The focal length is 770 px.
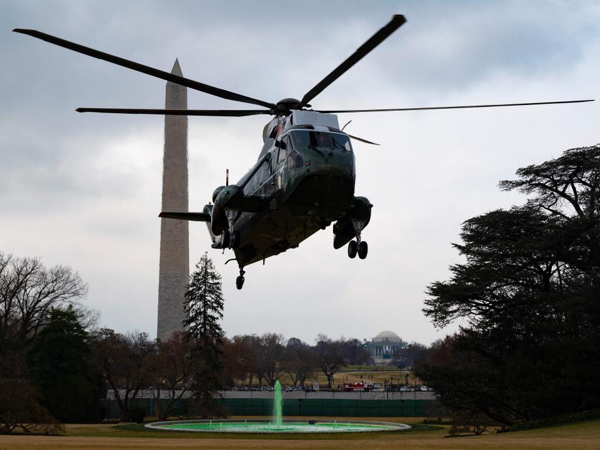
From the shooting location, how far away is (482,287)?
4350cm

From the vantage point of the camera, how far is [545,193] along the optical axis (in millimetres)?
47969

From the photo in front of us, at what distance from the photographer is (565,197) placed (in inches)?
1885

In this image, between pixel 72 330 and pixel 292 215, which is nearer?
pixel 292 215

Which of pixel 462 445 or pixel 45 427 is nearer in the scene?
pixel 462 445

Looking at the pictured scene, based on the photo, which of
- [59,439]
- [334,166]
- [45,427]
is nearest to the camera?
[334,166]

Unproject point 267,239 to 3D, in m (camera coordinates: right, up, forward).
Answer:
(-0.91, -0.39, 21.53)

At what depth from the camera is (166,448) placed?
22.5 meters

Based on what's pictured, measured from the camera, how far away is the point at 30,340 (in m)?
68.8

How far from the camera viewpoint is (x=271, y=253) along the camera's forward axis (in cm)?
2284

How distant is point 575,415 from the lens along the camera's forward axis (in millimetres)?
38125

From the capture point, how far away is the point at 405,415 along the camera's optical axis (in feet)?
230

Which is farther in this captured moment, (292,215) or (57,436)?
(57,436)

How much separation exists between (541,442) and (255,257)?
11155 mm

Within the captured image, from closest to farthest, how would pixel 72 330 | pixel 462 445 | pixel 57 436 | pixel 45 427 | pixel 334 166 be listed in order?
1. pixel 334 166
2. pixel 462 445
3. pixel 57 436
4. pixel 45 427
5. pixel 72 330

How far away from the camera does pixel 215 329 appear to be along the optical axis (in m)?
69.4

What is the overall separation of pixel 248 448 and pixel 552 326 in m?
23.1

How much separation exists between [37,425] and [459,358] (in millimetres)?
39813

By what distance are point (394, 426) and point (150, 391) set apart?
3704 cm

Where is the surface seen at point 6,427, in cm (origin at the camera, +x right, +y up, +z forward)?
(-1718, -1184, 4528)

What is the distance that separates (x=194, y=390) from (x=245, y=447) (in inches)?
1697

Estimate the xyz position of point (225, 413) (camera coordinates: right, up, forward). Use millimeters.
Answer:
(-6122, -15577, 63938)

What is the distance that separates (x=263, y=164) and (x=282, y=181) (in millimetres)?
2112
